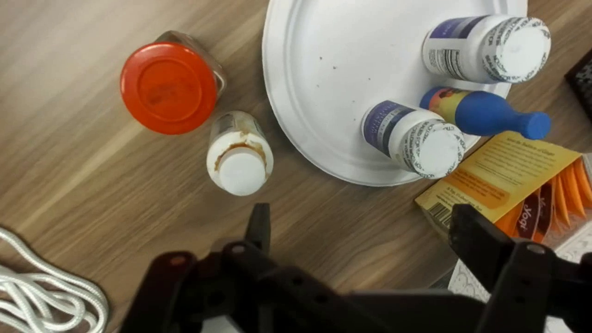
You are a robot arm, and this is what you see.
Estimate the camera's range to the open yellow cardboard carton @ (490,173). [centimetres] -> ~29.9 centimetres
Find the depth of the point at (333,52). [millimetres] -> ~273 millimetres
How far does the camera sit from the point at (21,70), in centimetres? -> ~23.7 centimetres
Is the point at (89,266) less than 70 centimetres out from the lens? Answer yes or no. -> yes
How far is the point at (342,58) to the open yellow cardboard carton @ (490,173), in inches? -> ~6.5 inches
